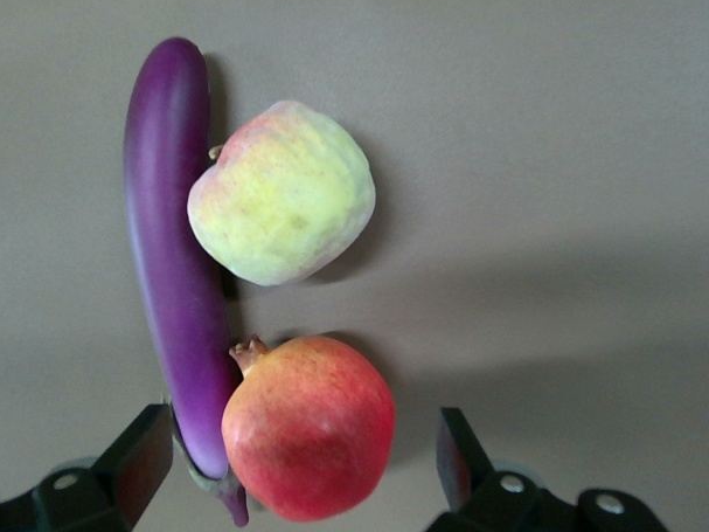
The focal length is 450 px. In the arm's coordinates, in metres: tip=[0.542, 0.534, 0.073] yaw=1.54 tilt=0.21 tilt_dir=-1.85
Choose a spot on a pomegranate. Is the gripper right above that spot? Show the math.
Pomegranate: at (310, 428)
Spot straight below the gripper: (316, 404)
Offset right in the image ≈ -0.002 m
Offset up in the image ≈ -0.008 m
Image right, in the arm's axes = (cos(yaw), sin(yaw)) = (cos(1.54), sin(1.54)) = (0.031, 1.000)
Image up, in the arm's axes = (-sin(yaw), cos(yaw)) = (-1.000, 0.031)
Move = offset right * image right + offset up * image up = -0.002 * (0.031, 1.000) + (-0.008) * (-1.000, 0.031) = (0.008, -0.002) m
New position = tip + move = (0.542, 0.534) + (0.008, -0.002) = (0.550, 0.532) m
Distance to move = sqrt(0.008^2 + (-0.002)^2) = 0.008 m
Lined up (within 0.02 m)? 0.008 < 0.02, so yes
